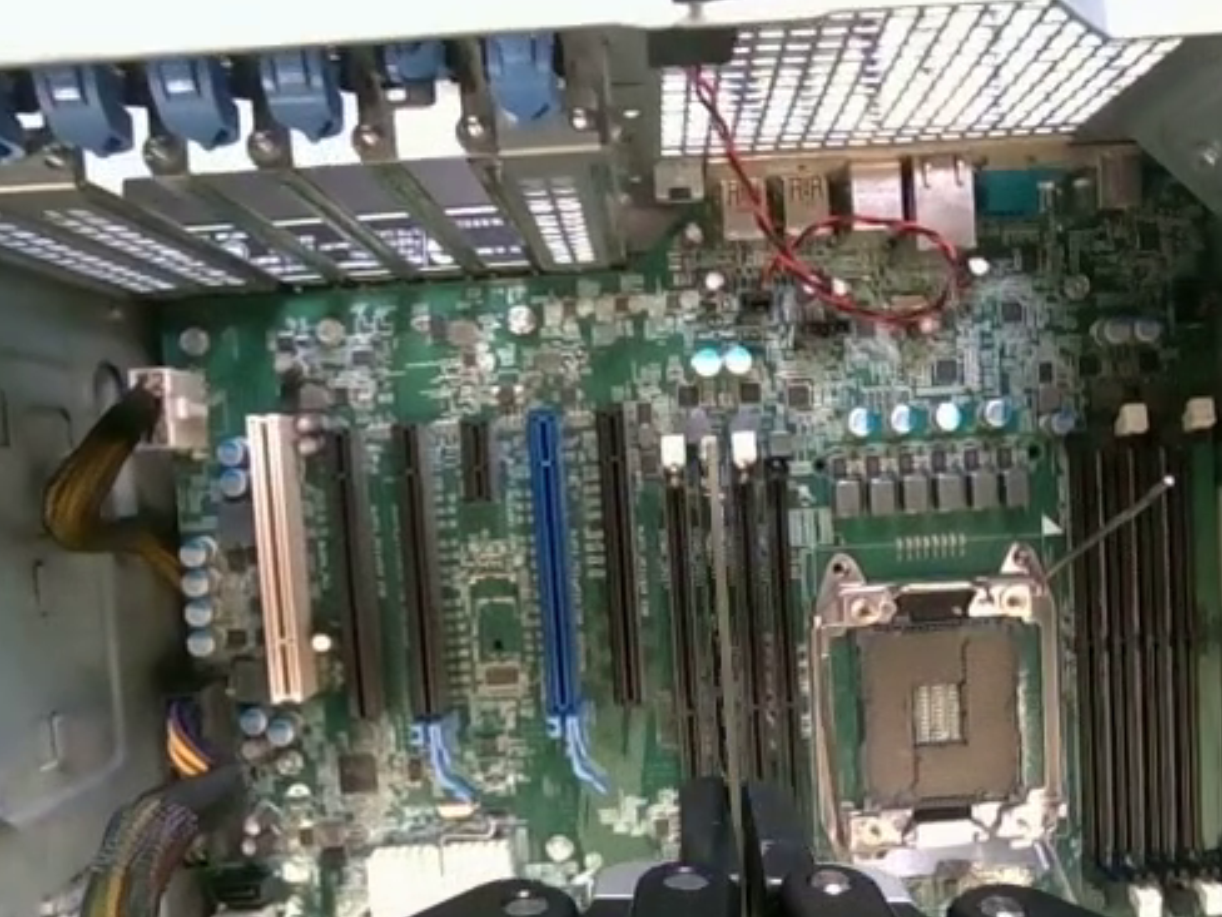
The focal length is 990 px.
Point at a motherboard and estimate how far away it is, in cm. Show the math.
Location: (547, 549)
Endpoints: (187, 593), (1216, 559)
Span in pixels = √((1216 - 187)² + (593 - 559)²) = 1030 px
Actual span ≈ 31.9 cm
Distance = focal length · actual span / span in pixels = 990 · 31.9 / 1030 = 30.7 cm
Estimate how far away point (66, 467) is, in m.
0.235
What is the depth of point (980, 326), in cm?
30.4
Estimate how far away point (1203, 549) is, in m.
0.308
